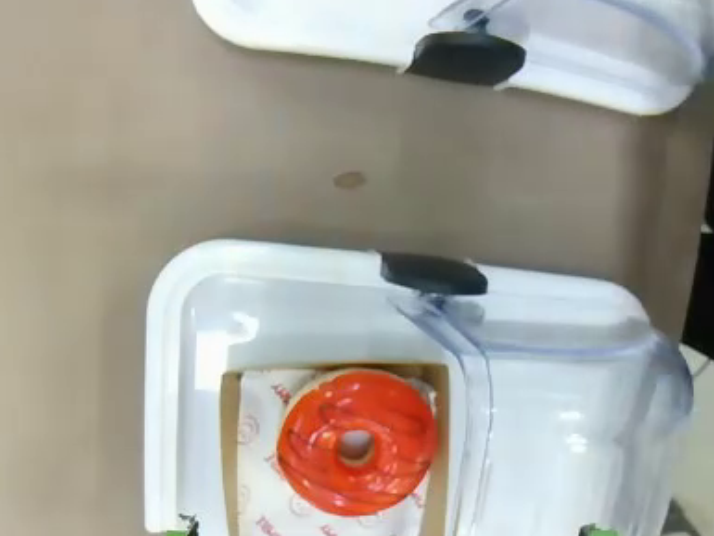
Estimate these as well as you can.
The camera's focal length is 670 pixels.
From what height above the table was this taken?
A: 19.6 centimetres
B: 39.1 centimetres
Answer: B: 39.1 centimetres
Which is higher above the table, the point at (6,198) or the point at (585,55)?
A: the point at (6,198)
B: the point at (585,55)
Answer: B: the point at (585,55)
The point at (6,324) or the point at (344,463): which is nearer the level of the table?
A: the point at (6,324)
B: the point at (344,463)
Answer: A: the point at (6,324)
